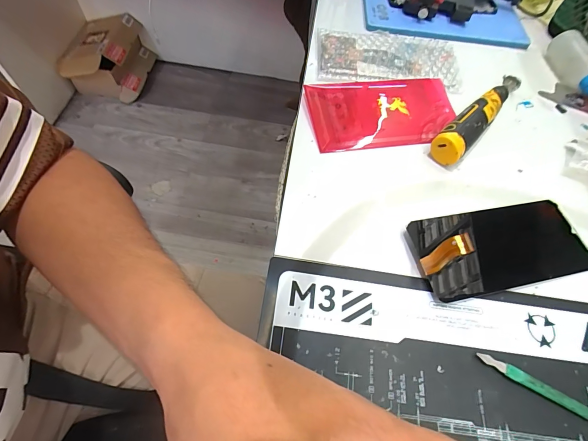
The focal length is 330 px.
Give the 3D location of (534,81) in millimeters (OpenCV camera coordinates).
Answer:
(291, -169, 401)

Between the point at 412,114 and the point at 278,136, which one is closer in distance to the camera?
the point at 412,114

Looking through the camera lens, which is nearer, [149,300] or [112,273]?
[149,300]

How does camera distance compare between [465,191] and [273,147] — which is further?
[273,147]

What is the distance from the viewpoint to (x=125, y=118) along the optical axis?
4.343 ft

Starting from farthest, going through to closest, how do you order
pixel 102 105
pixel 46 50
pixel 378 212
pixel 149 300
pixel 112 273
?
1. pixel 102 105
2. pixel 46 50
3. pixel 378 212
4. pixel 112 273
5. pixel 149 300

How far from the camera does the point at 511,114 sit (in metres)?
0.376

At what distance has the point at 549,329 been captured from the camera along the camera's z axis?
0.831 ft

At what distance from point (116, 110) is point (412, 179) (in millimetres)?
1356

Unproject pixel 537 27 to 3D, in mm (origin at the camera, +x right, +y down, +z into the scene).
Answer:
(343, -272, 467)

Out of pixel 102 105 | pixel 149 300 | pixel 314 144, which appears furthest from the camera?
pixel 102 105

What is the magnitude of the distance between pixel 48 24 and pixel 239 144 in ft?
2.292

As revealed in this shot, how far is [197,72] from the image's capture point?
4.821 feet

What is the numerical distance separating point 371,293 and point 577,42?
409 millimetres

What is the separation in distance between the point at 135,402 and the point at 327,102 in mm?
439

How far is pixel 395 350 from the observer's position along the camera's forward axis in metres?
0.240

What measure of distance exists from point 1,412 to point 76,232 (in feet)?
0.576

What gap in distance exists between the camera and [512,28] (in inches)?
17.76

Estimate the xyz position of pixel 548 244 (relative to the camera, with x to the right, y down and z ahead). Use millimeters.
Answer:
(349, 33, 456)

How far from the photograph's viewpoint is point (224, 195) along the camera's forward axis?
4.013 feet

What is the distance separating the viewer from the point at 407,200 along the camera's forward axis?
0.988ft

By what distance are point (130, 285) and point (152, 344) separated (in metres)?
0.042

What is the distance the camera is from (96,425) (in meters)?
0.443
